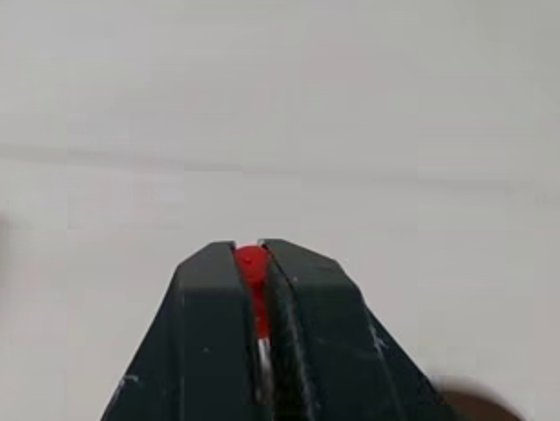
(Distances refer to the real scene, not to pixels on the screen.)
- direct distance the spot at pixel [301, 369]–the spot at pixel [351, 394]: 0.5 cm
- camera-nearest of the spot at pixel [8, 206] and the spot at pixel [217, 266]: The spot at pixel [217, 266]
- the spot at pixel [351, 394] depth estimate: 6.6 cm
- the spot at pixel [117, 396] depth: 6.6 cm
- the spot at pixel [11, 323] or the spot at pixel [208, 332] in front: The spot at pixel [208, 332]
- the spot at pixel [301, 369] camera range: 6.9 cm
- dist the spot at pixel [117, 396] to the spot at pixel [11, 323]: 15.7 cm
